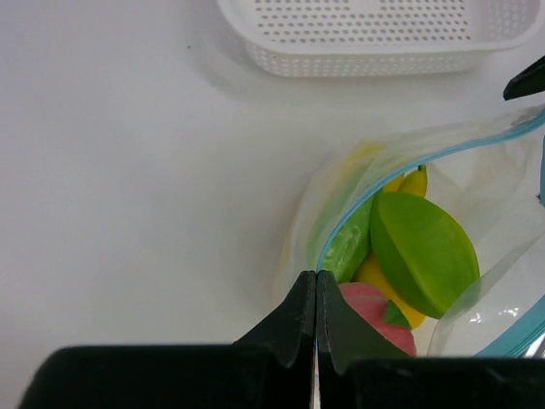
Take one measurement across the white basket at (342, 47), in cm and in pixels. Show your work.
Physical size ≈ 29.8 cm
Edge pixels: (242, 38), (529, 38)
Apparent size = 529 − 242 = 287 px
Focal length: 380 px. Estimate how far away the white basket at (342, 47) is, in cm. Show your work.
Depth = focal length × physical size ÷ apparent size = 380 × 29.8 ÷ 287 = 39.5 cm
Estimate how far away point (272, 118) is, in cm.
43.1
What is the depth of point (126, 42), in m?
0.42
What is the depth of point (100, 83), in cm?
41.0
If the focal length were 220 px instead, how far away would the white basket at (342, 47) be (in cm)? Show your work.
Depth = focal length × physical size ÷ apparent size = 220 × 29.8 ÷ 287 = 22.8 cm
